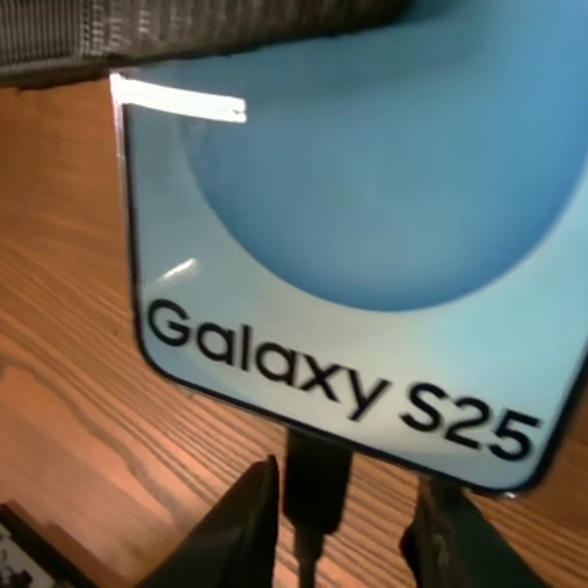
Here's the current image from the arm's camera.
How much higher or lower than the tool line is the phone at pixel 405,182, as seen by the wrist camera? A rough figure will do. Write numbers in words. Up six centimetres
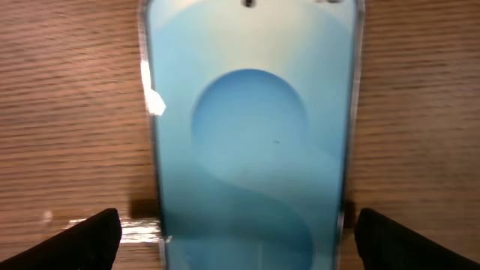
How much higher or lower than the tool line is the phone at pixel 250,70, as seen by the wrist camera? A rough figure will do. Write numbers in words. Up six centimetres
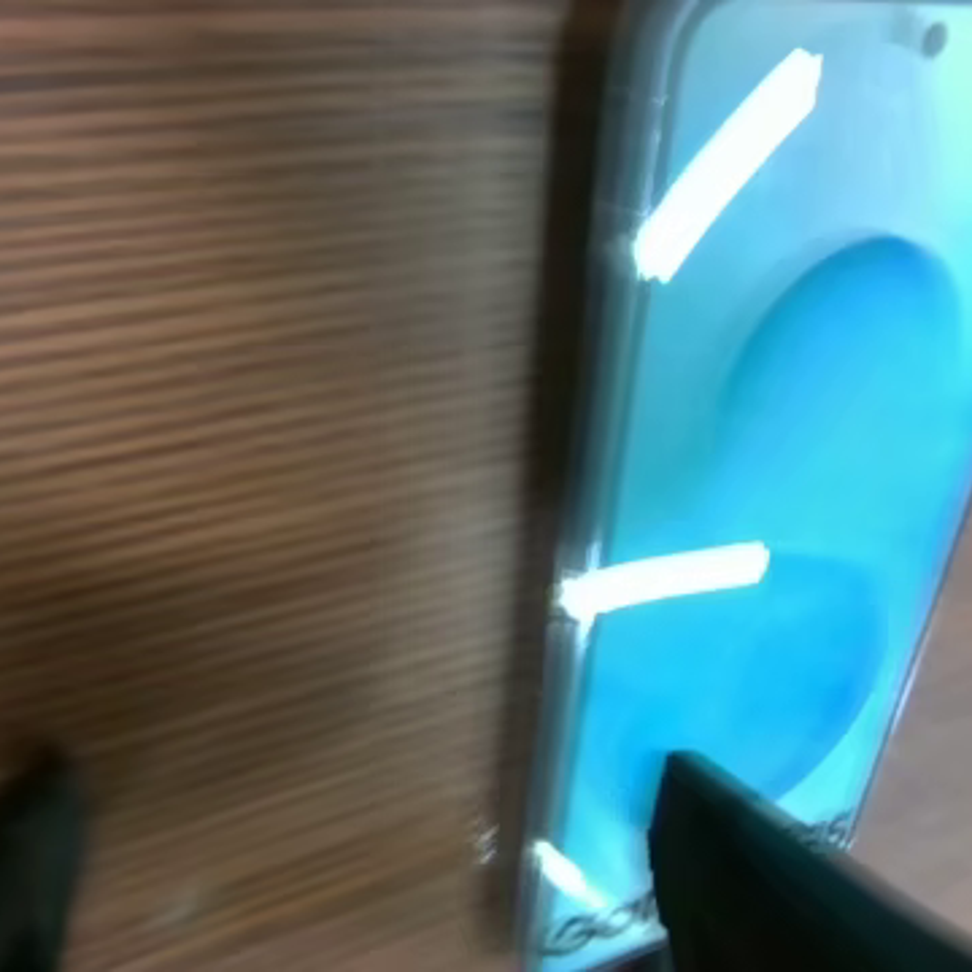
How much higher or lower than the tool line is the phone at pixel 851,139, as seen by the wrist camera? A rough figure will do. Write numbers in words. Up seven centimetres
